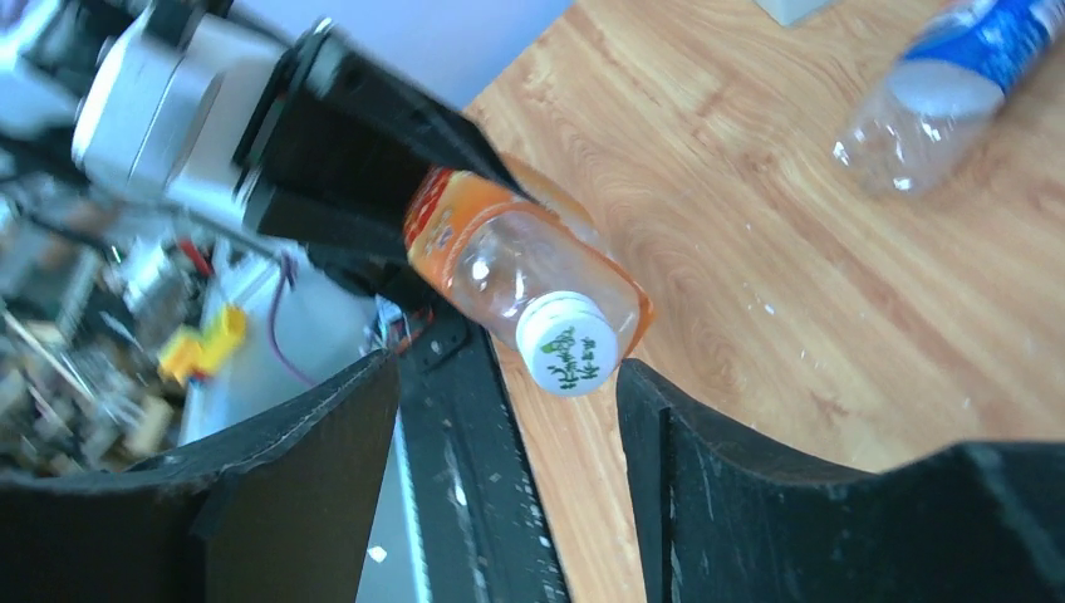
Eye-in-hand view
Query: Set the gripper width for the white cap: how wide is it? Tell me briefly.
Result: Somewhere near 1.1 in.
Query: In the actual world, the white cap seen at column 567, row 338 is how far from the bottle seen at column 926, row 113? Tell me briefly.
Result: It's about 11.0 in.
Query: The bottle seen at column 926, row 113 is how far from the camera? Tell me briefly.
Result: Roughly 11.9 in from the viewpoint.
